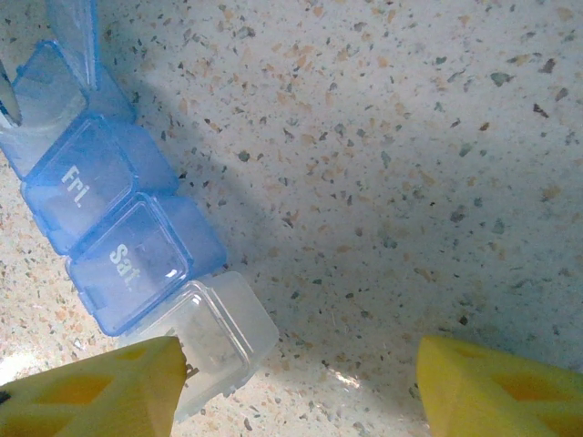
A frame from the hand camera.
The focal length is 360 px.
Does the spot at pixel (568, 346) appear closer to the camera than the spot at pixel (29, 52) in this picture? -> yes
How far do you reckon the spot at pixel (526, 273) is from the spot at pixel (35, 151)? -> 146 millimeters
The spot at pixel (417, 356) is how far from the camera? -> 96 millimeters
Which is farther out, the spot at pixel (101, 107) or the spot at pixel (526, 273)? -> the spot at pixel (101, 107)
